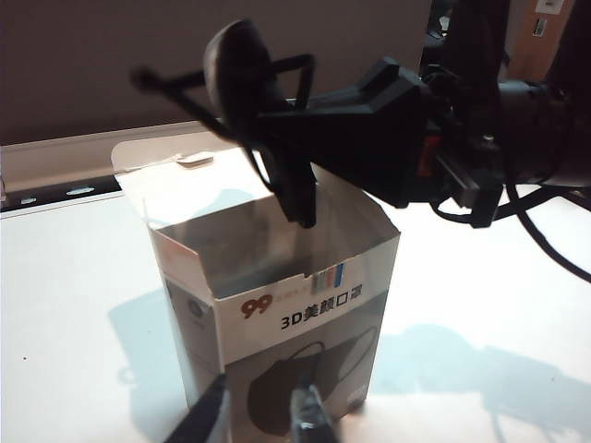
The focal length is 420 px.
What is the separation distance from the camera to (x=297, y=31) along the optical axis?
73.1cm

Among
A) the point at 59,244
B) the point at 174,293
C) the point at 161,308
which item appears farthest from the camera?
the point at 59,244

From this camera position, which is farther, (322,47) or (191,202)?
(322,47)

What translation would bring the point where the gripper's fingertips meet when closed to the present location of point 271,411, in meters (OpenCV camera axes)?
(-0.010, 0.079, 0.167)

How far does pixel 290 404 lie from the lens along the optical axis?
269mm

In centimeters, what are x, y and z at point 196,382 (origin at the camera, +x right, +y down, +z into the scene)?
(-6.4, 9.6, 25.3)

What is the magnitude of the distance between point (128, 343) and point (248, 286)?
5.82 inches

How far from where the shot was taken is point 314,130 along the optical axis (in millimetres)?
208

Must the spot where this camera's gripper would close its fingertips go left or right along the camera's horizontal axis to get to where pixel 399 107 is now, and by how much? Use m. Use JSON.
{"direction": "right", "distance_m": 0.054}

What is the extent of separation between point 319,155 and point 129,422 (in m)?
0.257

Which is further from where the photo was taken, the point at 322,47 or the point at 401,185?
the point at 322,47

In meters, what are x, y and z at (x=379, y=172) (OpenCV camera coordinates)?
(0.038, -0.025, 0.211)

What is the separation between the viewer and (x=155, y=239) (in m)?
0.209

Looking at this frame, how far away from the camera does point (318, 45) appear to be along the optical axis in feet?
2.500

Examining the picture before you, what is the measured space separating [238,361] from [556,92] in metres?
0.218

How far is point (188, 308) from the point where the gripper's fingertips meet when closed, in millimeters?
133

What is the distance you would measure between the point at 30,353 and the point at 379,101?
1.200ft

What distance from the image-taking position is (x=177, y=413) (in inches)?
12.90

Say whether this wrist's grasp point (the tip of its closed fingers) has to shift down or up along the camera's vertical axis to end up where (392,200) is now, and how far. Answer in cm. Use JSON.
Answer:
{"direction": "up", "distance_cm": 4.9}

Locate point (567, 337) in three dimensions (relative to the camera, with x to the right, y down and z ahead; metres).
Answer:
(0.254, 0.110, 0.405)

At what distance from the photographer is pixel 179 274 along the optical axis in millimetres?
208

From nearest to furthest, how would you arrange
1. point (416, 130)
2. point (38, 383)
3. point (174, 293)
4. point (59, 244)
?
point (416, 130), point (174, 293), point (38, 383), point (59, 244)

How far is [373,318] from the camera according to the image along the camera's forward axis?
0.283 metres

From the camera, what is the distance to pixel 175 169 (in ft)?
1.025

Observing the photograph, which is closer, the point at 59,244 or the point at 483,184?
the point at 483,184

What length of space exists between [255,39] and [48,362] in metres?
0.329

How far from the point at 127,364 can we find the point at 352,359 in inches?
7.92
